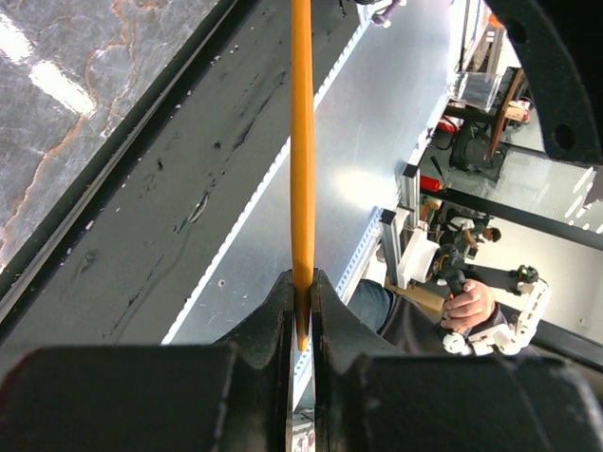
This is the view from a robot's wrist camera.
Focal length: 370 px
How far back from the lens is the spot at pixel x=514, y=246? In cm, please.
382.6cm
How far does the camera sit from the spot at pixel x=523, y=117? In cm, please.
301.6cm
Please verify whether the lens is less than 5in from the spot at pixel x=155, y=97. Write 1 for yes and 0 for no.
0
